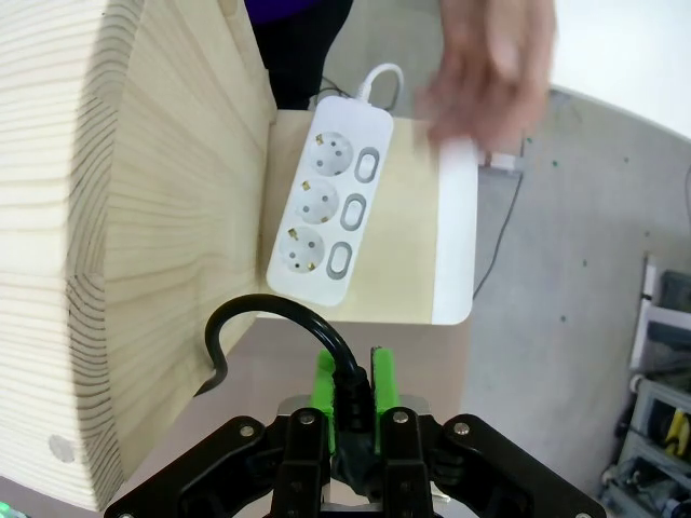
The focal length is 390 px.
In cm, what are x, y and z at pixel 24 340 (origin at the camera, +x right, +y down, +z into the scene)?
(-7.6, 1.7, 6.9)

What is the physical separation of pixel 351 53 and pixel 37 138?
1411 millimetres

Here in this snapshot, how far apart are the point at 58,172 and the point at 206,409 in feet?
1.332

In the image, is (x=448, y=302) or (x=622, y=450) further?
(x=622, y=450)

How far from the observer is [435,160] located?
36.5cm

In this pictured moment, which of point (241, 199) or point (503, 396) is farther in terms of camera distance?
point (503, 396)

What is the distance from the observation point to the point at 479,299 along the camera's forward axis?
1361 mm

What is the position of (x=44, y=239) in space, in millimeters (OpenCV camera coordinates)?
(-67, -6, 69)

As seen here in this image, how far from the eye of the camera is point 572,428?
141.0 cm

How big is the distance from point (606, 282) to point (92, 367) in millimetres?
1732

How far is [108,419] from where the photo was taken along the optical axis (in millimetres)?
87

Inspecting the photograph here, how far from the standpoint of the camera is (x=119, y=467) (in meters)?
0.090

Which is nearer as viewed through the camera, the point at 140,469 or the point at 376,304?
the point at 376,304

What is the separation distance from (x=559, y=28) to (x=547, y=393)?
1387mm

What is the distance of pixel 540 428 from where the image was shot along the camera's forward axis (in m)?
1.400

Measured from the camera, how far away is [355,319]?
0.366 m

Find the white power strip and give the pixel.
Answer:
(325,209)

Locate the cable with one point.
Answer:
(314, 324)

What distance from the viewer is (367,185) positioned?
32.2 centimetres
